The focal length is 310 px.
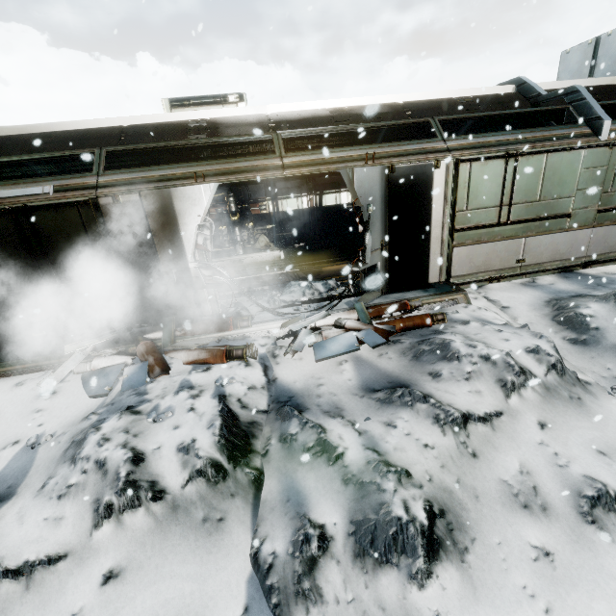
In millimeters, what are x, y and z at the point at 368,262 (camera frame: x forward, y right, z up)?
(6371, 1244, 946)

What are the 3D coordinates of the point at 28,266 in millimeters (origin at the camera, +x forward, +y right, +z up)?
(5797, -5262, 788)

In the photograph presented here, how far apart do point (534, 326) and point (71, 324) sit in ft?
30.5

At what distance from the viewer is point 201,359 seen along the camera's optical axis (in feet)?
17.6

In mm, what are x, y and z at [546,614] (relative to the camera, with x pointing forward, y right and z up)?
(2650, 2050, -2638)

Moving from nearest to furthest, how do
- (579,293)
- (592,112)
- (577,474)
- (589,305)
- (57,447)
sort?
(577,474) < (57,447) < (589,305) < (579,293) < (592,112)

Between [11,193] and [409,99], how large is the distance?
958cm

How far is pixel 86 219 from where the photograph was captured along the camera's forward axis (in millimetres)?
5672

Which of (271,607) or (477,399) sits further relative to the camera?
(477,399)

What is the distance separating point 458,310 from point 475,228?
204cm

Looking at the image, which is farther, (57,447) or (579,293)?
(579,293)

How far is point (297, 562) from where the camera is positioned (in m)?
2.81

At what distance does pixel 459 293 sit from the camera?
267 inches

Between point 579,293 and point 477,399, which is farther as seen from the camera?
point 579,293

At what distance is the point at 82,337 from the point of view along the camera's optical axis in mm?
6211

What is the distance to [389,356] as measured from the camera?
17.1ft

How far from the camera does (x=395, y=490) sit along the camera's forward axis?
9.66 feet

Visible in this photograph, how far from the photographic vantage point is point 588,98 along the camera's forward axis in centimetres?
712

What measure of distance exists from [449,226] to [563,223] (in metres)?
2.84

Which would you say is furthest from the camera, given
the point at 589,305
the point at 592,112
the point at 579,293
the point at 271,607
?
the point at 592,112

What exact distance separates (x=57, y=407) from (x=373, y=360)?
515 cm

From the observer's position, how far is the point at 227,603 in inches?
107

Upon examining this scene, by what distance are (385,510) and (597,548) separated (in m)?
2.14
